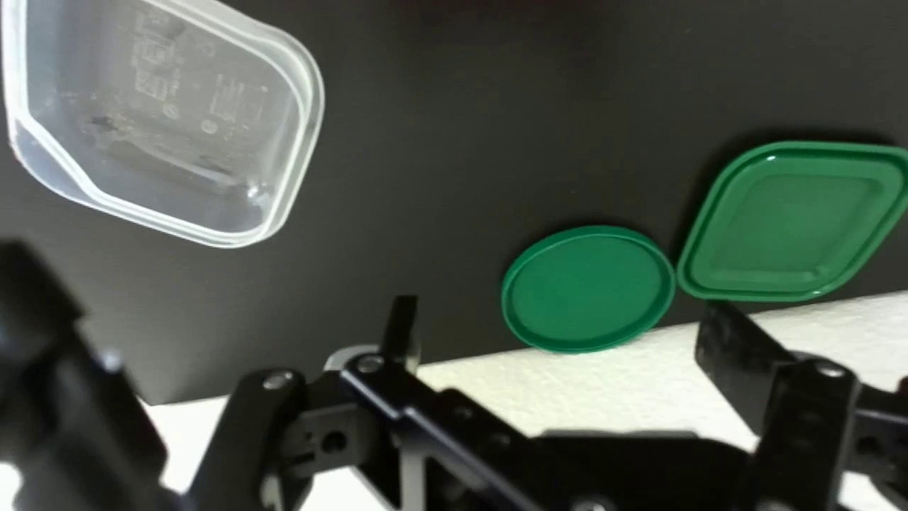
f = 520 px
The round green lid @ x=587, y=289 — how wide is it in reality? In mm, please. 87
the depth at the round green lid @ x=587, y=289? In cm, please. 27.1
